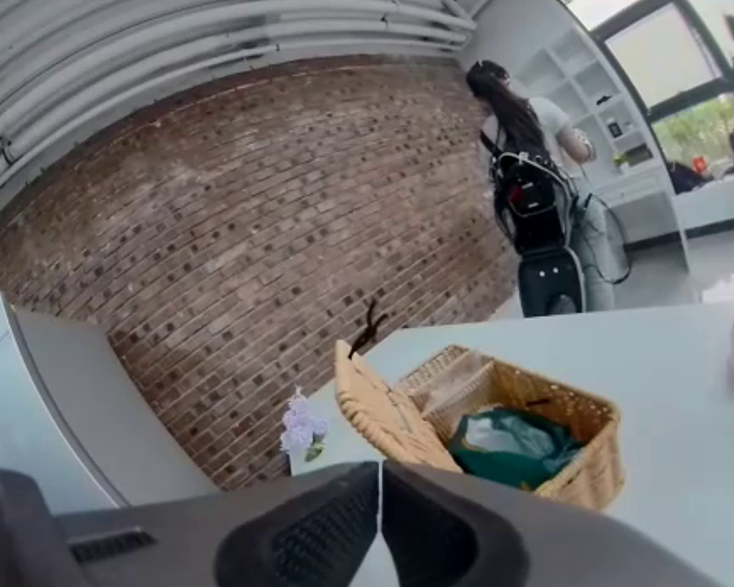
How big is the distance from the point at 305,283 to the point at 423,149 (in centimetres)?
126.2

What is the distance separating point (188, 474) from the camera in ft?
2.36

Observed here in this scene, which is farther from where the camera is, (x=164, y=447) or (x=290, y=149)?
(x=290, y=149)

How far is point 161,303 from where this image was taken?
974mm

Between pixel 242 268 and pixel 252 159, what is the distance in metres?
0.59

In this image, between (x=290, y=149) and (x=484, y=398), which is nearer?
(x=484, y=398)

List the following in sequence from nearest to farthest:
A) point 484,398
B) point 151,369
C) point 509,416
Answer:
point 509,416 → point 484,398 → point 151,369

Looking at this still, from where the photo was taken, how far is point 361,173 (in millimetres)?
1457

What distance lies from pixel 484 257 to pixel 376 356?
116.7cm

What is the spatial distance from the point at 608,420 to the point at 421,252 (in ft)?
4.66

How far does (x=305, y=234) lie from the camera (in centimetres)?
127.3

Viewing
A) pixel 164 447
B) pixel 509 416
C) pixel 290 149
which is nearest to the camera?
pixel 509 416

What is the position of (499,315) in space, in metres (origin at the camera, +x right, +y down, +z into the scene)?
(0.934, 0.138, 1.664)

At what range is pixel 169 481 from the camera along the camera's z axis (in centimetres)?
58.7

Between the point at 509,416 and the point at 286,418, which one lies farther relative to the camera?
the point at 286,418

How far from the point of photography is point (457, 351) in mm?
415

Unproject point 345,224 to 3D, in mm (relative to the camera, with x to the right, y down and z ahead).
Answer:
(-114, -371, 1363)

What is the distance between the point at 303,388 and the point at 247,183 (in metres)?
1.05

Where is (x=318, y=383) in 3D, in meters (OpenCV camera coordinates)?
(-0.234, 0.423, 1.160)

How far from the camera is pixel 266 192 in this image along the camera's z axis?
1.24 m

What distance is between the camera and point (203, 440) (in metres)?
0.92

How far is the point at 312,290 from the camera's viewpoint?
1.23m

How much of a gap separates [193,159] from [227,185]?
245 millimetres
